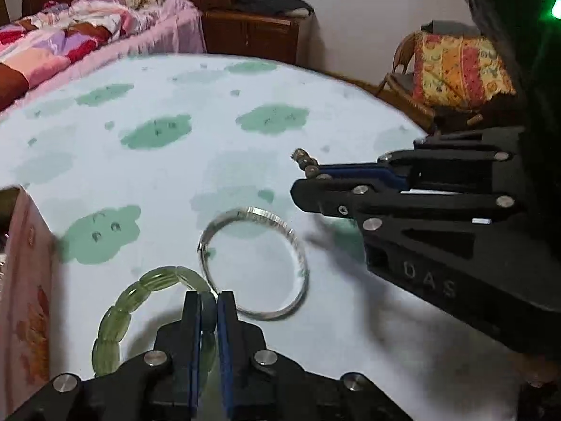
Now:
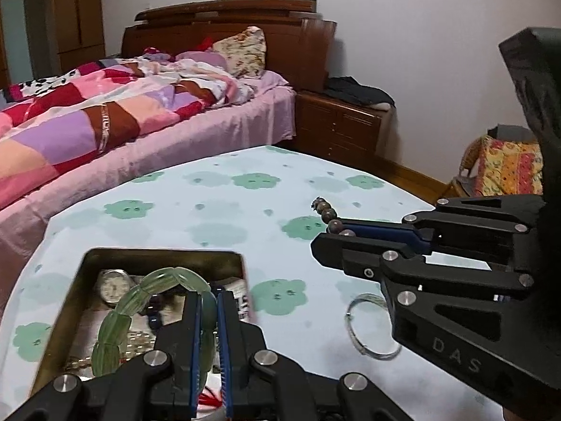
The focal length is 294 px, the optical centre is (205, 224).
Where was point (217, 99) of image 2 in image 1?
[112, 33]
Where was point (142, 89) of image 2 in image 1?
[31, 42]
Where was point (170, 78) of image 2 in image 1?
[62, 25]
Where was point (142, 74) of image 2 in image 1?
[34, 28]
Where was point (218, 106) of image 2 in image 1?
[114, 40]
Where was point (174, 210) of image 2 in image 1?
[5, 155]
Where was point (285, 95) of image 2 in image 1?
[190, 17]
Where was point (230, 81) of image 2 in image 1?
[124, 12]
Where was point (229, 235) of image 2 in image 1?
[54, 167]
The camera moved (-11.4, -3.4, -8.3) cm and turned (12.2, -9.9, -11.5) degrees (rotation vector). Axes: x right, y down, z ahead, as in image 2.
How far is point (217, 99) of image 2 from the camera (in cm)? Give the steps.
Same point in image 1: (112, 33)
Lens distortion: too large to triangulate
Depth by eye ≈ 128.0 cm
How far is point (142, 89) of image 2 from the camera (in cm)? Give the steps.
Same point in image 1: (31, 42)
Lens distortion: too large to triangulate
Depth by eye ≈ 118.5 cm
